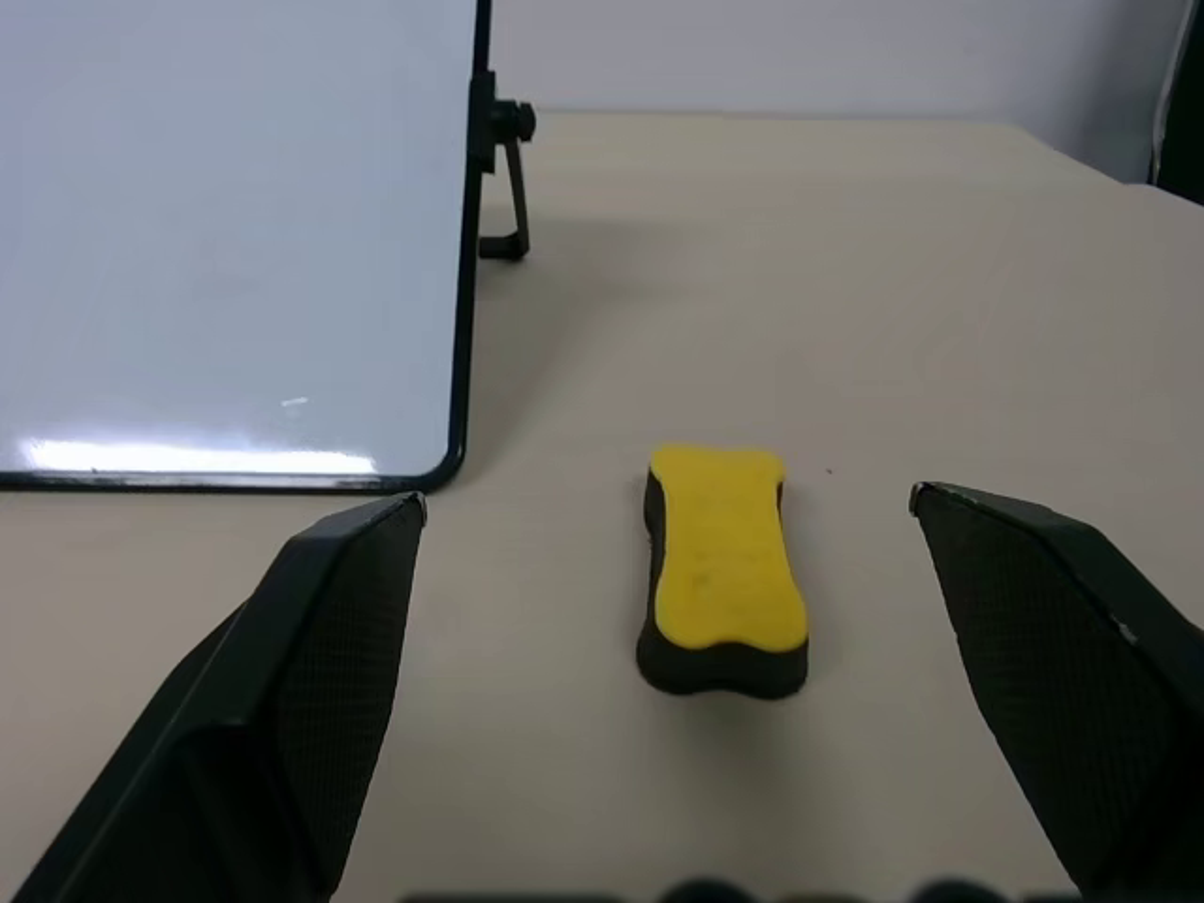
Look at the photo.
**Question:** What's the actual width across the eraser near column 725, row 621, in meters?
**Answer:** 0.034 meters

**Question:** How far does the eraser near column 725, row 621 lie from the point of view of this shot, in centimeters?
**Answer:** 16.9 centimeters

